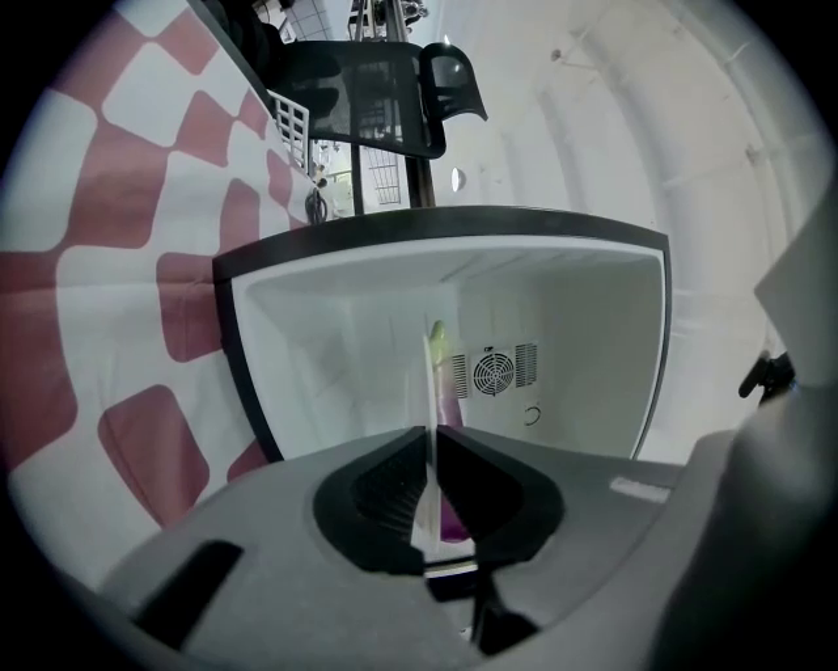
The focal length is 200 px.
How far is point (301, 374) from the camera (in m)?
0.19
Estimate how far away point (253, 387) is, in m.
0.13
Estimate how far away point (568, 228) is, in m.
0.12
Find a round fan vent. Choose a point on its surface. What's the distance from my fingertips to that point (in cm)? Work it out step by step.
Where the fingertips would meet: pixel (434, 423), depth: about 11.0 cm
Round fan vent: pixel (494, 372), depth: about 36.1 cm
Forward = object depth - fingertip depth = 36.1 - 11.0 = 25.1 cm
Right of the fingertips: about 13.2 cm
Down from the fingertips: about 2.4 cm
Straight-line distance = sqrt(forward^2 + right^2 + down^2) = sqrt(25.1^2 + 13.2^2 + 2.4^2) = 28.5 cm
